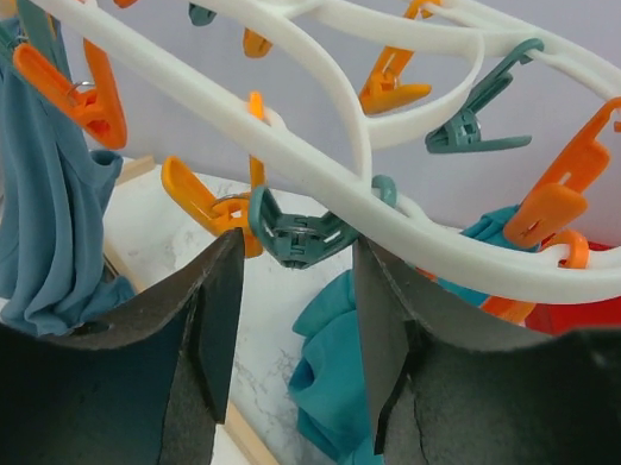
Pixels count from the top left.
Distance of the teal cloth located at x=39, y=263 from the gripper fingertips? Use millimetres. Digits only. 323
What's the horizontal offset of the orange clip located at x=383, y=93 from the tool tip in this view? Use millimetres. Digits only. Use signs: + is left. -42
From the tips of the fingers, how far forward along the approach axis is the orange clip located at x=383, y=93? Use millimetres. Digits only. 98
